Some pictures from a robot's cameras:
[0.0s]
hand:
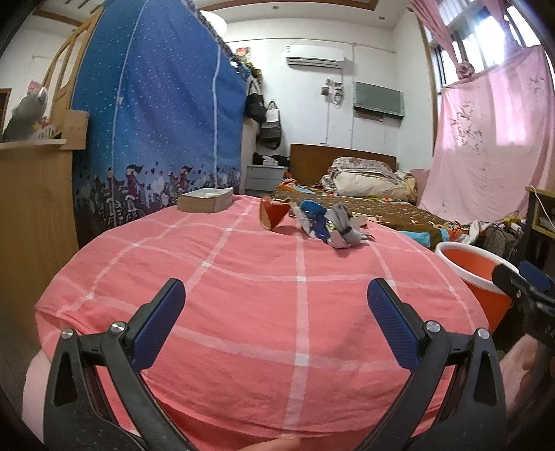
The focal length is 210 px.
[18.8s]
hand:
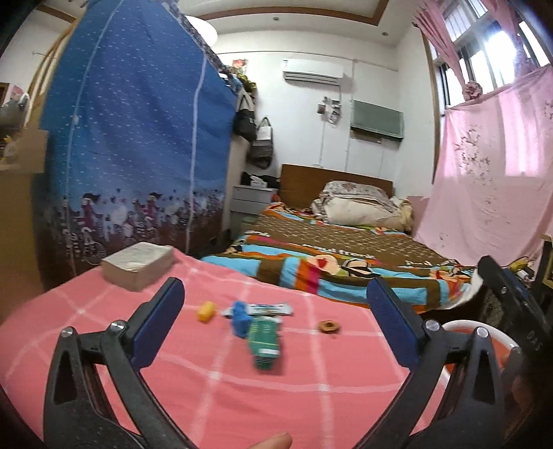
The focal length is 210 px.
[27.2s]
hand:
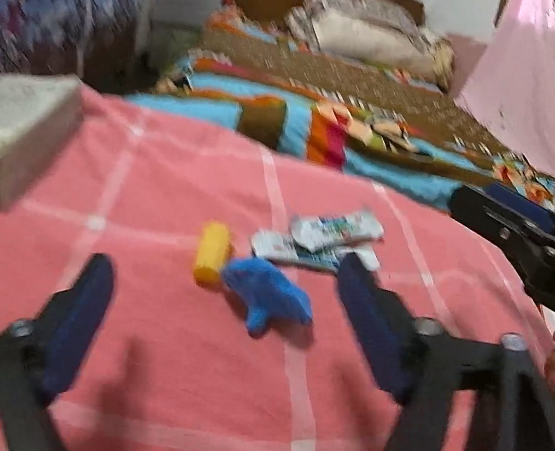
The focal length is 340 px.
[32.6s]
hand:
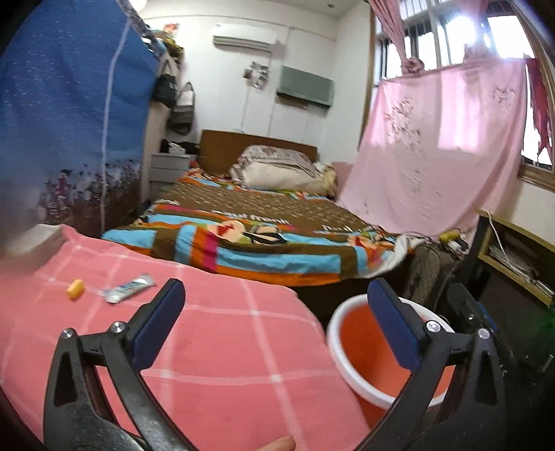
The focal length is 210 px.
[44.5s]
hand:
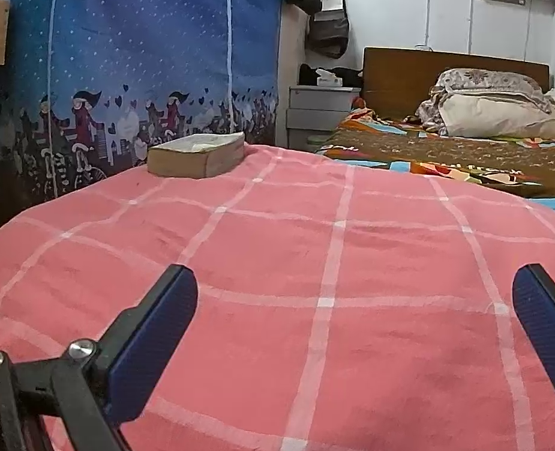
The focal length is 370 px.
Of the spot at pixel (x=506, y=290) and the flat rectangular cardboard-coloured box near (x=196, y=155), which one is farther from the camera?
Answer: The flat rectangular cardboard-coloured box near (x=196, y=155) is the more distant one.
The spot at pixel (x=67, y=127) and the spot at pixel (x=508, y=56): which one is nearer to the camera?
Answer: The spot at pixel (x=67, y=127) is closer.
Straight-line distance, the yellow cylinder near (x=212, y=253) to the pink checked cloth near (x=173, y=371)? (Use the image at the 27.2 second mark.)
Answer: Roughly 2.3 inches in a straight line.
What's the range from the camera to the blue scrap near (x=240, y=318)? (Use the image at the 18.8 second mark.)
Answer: That's 9.0 inches.
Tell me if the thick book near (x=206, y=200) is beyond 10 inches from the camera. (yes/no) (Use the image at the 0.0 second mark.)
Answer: Yes.
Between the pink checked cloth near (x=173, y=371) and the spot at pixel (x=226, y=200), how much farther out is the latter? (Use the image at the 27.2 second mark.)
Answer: About 3.4 inches.
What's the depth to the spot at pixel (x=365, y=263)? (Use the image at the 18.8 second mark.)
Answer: Its depth is about 33.6 inches.
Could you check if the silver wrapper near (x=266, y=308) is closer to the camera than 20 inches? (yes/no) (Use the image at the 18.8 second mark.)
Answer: Yes.
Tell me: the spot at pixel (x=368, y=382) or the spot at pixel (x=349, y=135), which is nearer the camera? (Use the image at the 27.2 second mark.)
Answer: That's the spot at pixel (x=368, y=382).
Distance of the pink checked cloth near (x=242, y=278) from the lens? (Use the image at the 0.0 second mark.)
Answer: 8.5 inches or so.
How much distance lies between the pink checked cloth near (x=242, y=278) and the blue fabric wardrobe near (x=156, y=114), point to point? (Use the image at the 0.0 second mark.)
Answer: 33.8 inches
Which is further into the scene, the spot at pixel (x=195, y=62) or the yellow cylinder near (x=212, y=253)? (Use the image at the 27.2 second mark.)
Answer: The spot at pixel (x=195, y=62) is the farther one.
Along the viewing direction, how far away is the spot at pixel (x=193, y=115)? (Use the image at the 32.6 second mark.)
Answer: Close to 86.7 inches.
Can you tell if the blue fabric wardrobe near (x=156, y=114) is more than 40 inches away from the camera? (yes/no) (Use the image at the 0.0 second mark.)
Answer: No.
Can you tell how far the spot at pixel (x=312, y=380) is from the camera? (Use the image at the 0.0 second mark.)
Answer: 4.2 inches, roughly.
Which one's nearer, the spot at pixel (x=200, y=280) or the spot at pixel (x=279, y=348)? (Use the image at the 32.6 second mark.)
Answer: The spot at pixel (x=279, y=348) is closer.
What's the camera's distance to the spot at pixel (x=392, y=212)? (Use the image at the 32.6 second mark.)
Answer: Around 50.7 inches.
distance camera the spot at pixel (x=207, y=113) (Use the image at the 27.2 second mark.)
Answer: Somewhere near 18.8 inches.
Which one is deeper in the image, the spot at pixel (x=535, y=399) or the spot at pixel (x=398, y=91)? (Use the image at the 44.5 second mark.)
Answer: Looks like the spot at pixel (x=398, y=91).
